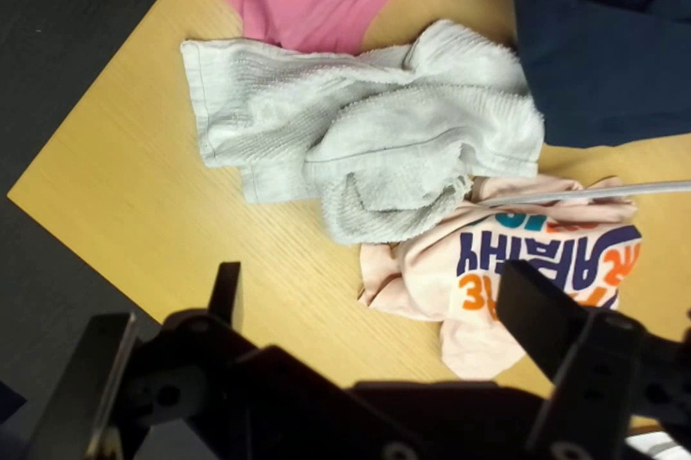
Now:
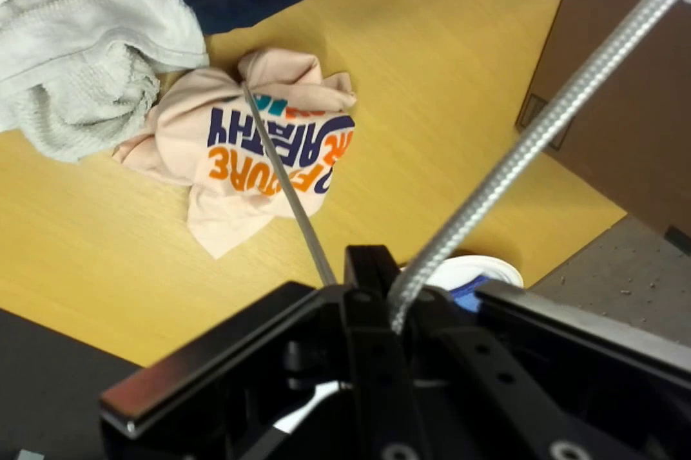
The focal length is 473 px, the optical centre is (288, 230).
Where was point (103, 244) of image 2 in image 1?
[331, 326]
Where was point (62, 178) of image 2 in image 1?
[319, 254]
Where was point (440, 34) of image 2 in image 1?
out of view
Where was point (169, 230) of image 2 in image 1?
[405, 327]
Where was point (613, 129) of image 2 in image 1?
out of view
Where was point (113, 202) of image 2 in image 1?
[359, 287]
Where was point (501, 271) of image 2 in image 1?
out of view
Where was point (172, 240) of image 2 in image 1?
[403, 338]
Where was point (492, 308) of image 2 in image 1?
on the gripper
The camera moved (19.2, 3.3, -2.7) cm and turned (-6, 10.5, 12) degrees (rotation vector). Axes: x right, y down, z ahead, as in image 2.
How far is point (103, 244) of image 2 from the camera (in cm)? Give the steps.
Same point in image 1: (331, 326)
Lens distortion: small
With the camera's turn undone = (331, 326) rotated by (6, -10.5, -12) degrees = (258, 274)
Shift in x = 258 - 103 = 155 px
Pixels from centre = 258 - 288 = -30 px
Depth = (focal length * move right - pixels from centre * move ahead) / shift = (473 * 19.2 - (-30) * (-2.7)) / 155 = (9081.6 - 81) / 155 = 9000.6 / 155 = 58.1 cm
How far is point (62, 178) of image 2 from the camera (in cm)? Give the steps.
Same point in image 1: (319, 254)
Lens distortion: small
With the camera's turn undone = (319, 254) rotated by (6, -10.5, -12) degrees = (232, 207)
Shift in x = 232 - 62 = 170 px
Pixels from centre = 232 - 288 = -56 px
Depth = (focal length * move right - pixels from centre * move ahead) / shift = (473 * 19.2 - (-56) * (-2.7)) / 170 = (9081.6 - 151.2) / 170 = 8930.4 / 170 = 52.5 cm
